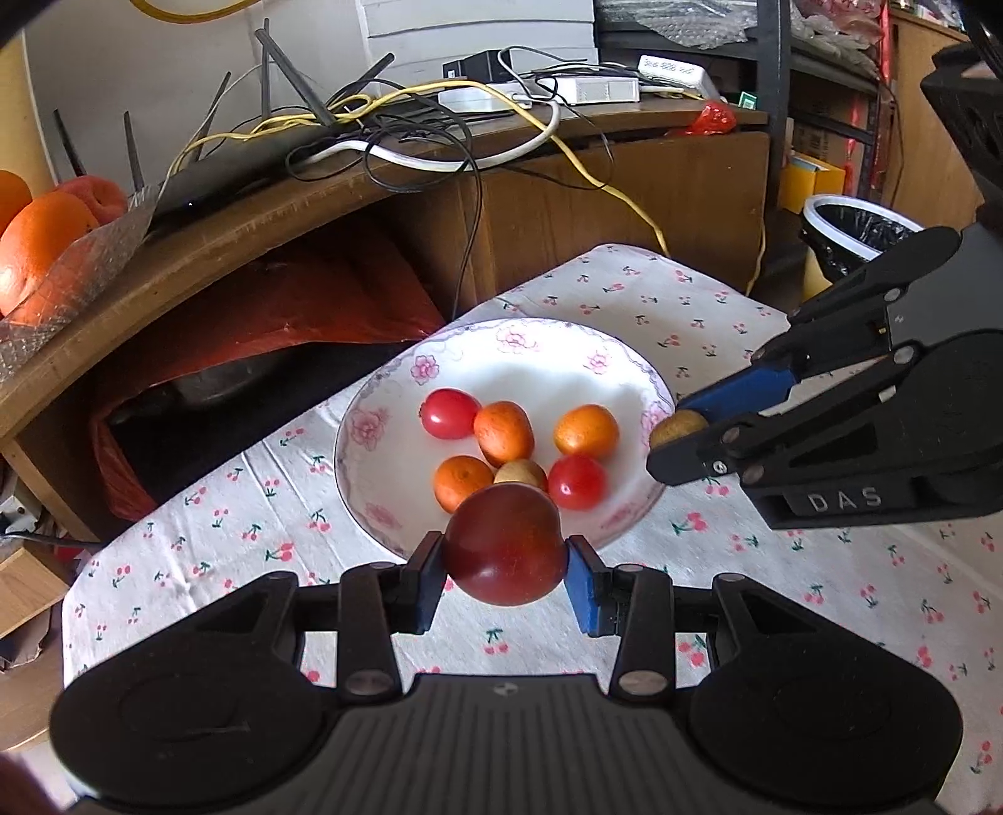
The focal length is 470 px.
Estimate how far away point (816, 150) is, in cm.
86.5
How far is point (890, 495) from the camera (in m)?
0.07
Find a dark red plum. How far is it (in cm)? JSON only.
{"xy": [506, 545], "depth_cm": 13.5}
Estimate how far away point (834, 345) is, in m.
0.14
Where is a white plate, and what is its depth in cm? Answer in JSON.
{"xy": [389, 464], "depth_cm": 25.8}
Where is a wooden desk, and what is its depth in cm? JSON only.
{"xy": [250, 212], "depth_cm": 24.8}
